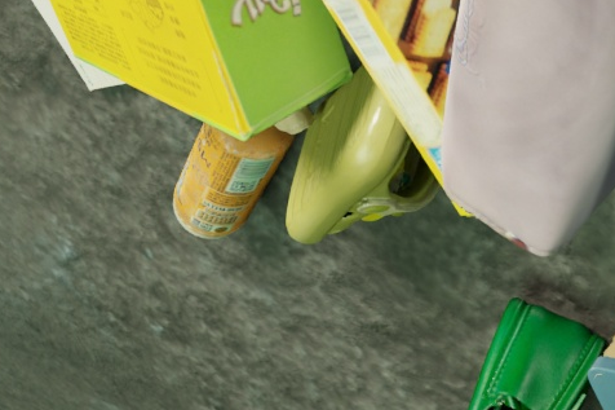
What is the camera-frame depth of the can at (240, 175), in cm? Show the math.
Opposite edges: (266, 129), (210, 239)
Physical size across the line of sight ≈ 8.5 cm
Apparent size = √((266 - 210)² + (239 - 129)²) = 123 px
Focal length ≈ 1190 px
Depth = focal length · physical size / apparent size = 1190 · 8.5 / 123 = 82.2 cm
